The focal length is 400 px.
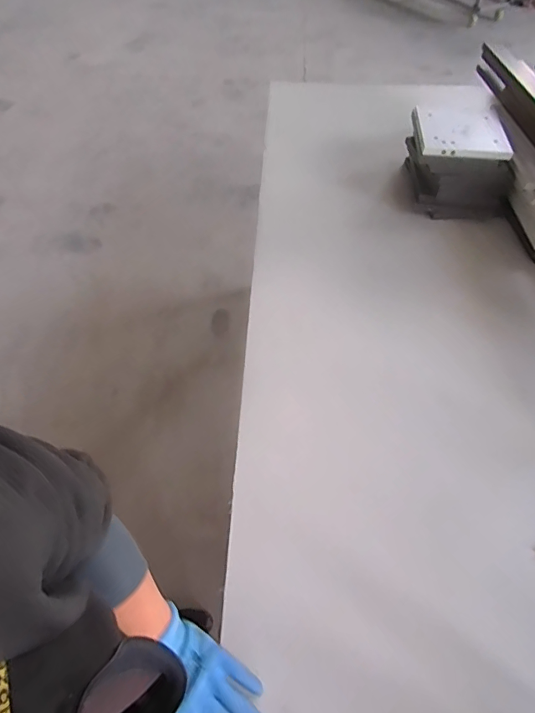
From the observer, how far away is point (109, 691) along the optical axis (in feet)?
0.796

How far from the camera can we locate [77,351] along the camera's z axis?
181.7 centimetres

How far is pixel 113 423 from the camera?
1632 millimetres

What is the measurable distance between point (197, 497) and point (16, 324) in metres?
1.204

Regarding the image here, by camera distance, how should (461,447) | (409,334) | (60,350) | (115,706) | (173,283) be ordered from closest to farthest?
(115,706) < (461,447) < (409,334) < (60,350) < (173,283)

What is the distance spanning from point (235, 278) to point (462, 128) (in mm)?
1137

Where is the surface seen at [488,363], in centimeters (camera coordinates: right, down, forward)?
(48.2, 1.6, 86.5)

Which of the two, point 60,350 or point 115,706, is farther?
point 60,350

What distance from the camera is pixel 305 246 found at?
0.950 meters

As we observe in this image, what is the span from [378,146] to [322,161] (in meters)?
0.377

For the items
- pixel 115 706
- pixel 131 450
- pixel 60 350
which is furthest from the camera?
pixel 60 350

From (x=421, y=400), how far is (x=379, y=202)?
569 millimetres

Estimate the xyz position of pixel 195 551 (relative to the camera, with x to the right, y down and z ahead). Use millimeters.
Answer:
(-238, 645, 1315)

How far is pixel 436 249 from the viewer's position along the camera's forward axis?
102.4 centimetres

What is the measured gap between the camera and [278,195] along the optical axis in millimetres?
1006

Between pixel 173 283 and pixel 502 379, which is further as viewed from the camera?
pixel 173 283

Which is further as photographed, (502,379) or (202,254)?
(202,254)

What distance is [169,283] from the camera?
2036 millimetres

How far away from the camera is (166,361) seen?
1.763m

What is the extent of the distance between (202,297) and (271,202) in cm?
99.9

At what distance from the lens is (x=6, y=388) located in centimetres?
168.5

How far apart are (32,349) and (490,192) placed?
6.072ft

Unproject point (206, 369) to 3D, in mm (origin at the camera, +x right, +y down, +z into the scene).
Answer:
(-258, 55, 1691)
